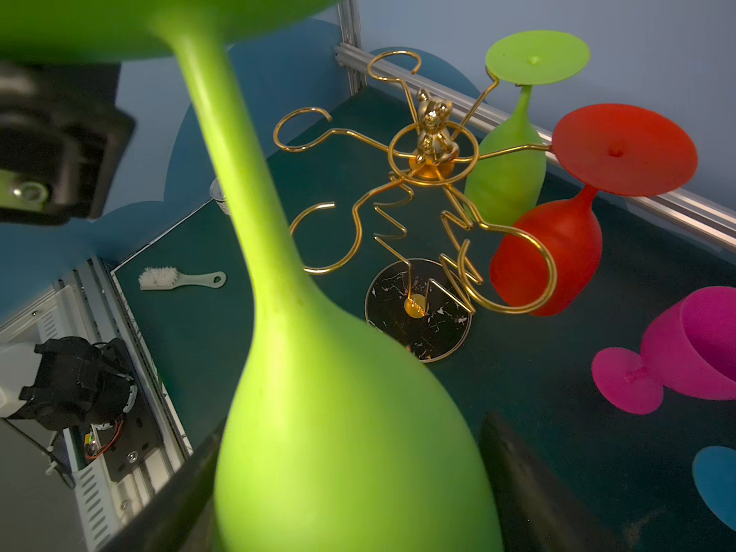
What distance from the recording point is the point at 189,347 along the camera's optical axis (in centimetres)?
50.5

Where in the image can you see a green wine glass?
(338,430)

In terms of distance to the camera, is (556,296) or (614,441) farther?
(614,441)

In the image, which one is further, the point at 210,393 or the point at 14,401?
the point at 210,393

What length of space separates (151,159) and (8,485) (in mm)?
531

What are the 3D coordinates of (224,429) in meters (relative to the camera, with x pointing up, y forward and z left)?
(-0.038, 0.083, 0.038)

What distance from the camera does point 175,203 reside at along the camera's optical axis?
2.205ft

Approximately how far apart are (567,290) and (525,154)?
12.8 cm

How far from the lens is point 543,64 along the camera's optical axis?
243 millimetres

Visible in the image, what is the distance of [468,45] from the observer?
1.789 feet

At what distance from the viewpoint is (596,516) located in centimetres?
36.4

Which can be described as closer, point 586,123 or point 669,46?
point 586,123

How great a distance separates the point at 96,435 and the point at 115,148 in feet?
1.77

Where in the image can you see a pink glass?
(715, 348)

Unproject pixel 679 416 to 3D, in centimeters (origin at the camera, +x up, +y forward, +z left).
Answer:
(-15.3, 39.5, -36.3)

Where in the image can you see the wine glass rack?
[434,329]

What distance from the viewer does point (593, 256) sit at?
0.26 m

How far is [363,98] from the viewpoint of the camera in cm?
76.0

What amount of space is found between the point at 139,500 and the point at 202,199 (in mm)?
544

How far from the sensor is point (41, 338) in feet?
1.78
